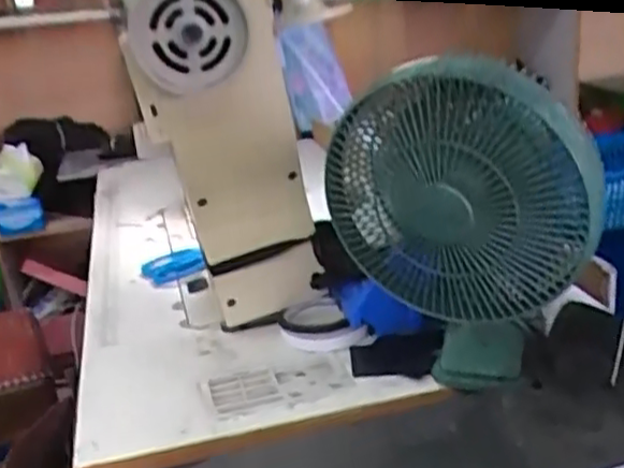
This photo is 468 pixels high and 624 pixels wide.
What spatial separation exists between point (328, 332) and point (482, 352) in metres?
0.192

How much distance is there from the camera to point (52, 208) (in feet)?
6.448

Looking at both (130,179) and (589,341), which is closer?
(589,341)

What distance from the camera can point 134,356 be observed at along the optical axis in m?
0.841

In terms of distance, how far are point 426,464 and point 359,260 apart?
0.657 feet

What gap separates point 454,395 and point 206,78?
1.238 feet

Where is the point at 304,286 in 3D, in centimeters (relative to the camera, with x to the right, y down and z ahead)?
(-0.9, 6.0, 82.3)

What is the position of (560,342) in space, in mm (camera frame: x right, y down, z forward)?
(235, 103, 675)

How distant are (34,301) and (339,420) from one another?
1579 millimetres

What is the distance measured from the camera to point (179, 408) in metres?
0.768

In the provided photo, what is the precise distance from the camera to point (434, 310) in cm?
64.2

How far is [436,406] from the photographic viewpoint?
0.670m

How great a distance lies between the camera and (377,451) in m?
0.648

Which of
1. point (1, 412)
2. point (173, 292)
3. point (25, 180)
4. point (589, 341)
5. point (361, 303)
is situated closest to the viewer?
point (589, 341)

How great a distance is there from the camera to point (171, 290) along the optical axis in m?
0.994

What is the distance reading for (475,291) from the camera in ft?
1.969

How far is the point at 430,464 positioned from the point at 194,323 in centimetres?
35.8

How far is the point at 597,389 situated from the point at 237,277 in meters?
0.397

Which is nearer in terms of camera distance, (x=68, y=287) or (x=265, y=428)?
(x=265, y=428)

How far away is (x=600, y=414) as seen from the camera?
0.592 m

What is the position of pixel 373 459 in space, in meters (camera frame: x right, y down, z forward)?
(0.055, 0.204, 0.645)

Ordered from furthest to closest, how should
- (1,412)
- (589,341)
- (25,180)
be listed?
(25,180) → (1,412) → (589,341)
